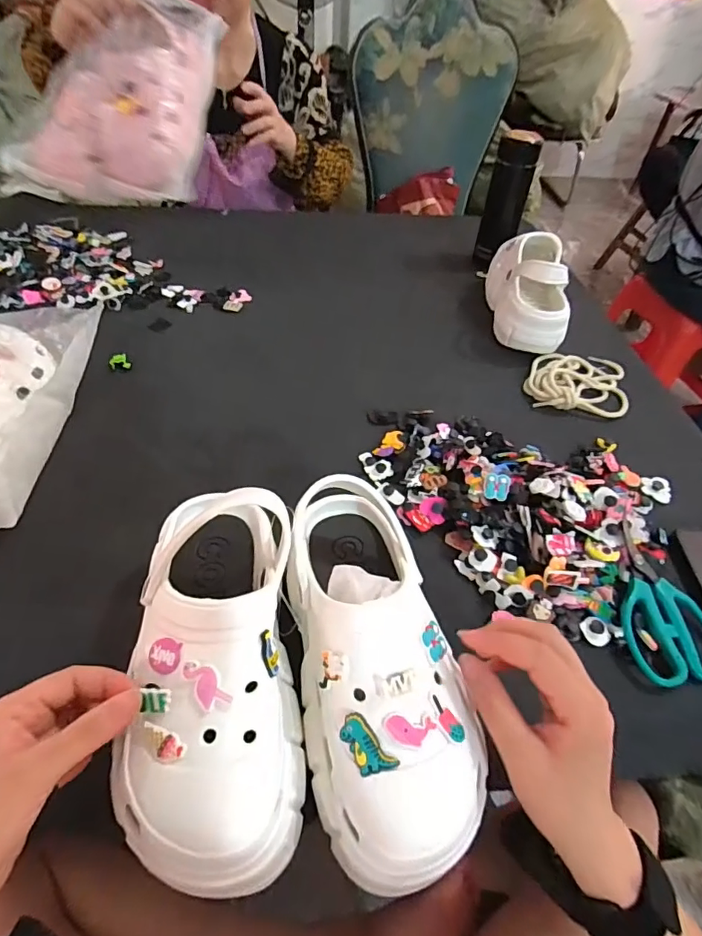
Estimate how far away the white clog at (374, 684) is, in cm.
32.9
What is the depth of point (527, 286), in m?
0.65
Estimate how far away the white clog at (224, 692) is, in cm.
31.8
